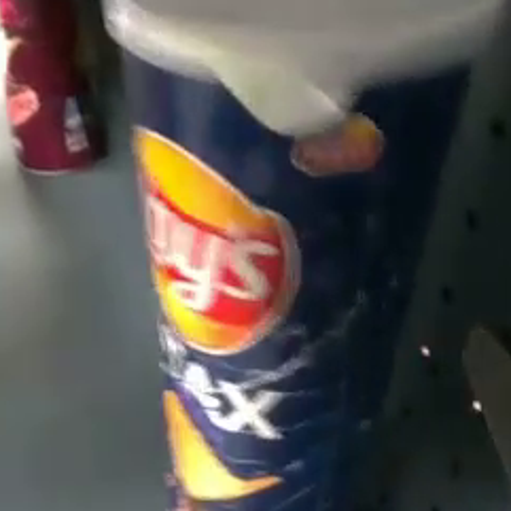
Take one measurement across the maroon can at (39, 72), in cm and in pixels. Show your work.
Actual size: about 5.3 cm
Edges: (7, 79), (81, 64)
Size in the image = sqrt((81 - 7)^2 + (79 - 64)^2) = 76 px
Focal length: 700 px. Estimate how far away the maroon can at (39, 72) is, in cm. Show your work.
Distance from the camera = focal length * actual size / size in the image = 700 * 5.3 / 76 = 48.8 cm
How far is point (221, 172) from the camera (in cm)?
13.0
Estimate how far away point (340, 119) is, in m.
0.121
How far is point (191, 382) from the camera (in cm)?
17.7
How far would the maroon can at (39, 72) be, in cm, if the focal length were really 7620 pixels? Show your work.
Distance from the camera = focal length * actual size / size in the image = 7620 * 5.3 / 76 = 531.4 cm
